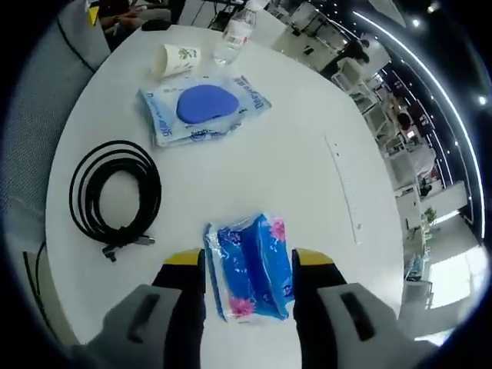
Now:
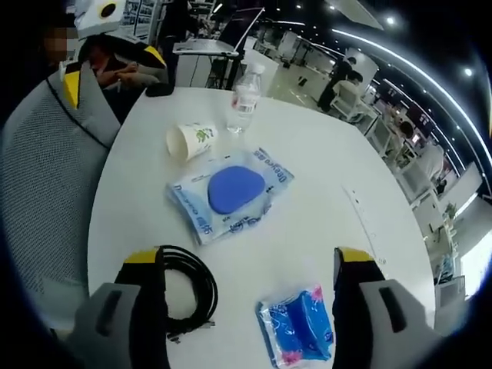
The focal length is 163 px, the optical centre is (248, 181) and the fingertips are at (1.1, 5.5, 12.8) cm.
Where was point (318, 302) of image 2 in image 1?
[279, 242]
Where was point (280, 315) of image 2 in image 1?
[232, 245]
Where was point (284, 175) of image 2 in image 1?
[261, 102]
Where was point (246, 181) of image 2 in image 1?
[219, 99]
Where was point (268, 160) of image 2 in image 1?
[247, 87]
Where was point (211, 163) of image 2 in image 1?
[187, 79]
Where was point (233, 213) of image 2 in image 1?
[198, 124]
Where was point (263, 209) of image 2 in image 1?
[230, 126]
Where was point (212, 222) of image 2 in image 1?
[173, 127]
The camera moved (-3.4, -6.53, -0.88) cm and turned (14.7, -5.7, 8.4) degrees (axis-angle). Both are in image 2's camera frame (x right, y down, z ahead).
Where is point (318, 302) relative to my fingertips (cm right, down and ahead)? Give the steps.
Match in image 1: (279, 242)
Lens distortion: too large to triangulate
Depth: about 18.4 cm
Right of the camera: about 10.9 cm
Down from the camera: about 19.0 cm
From the fingertips = (right, down, depth) - fingertips = (10.9, 19.0, 18.4) - (1.1, 5.5, 12.8) = (9.8, 13.5, 5.6) cm
If I closed now, would that point be between the fingertips? no
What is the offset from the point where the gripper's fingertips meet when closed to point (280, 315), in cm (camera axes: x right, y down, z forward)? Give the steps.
Match in image 1: (232, 245)
Lens distortion: too large to triangulate
Depth: about 16.4 cm
Right of the camera: about 4.5 cm
Down from the camera: about 18.5 cm
From the fingertips = (right, down, depth) - fingertips = (4.5, 18.5, 16.4) - (1.1, 5.5, 12.8) = (3.4, 13.0, 3.6) cm
If I closed now, would that point be between the fingertips? no
